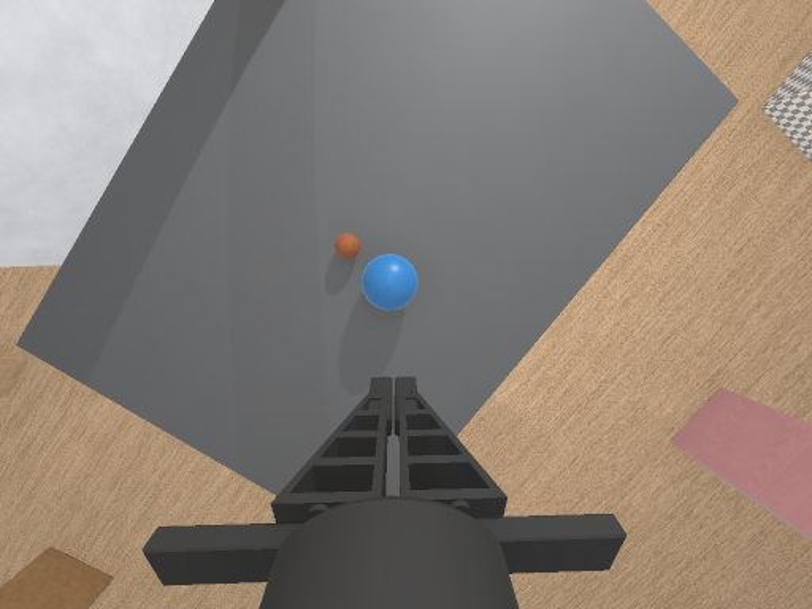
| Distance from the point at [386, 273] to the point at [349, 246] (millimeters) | 63 |
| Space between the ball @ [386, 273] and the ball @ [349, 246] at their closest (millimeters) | 21 |
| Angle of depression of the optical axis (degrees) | 80 |
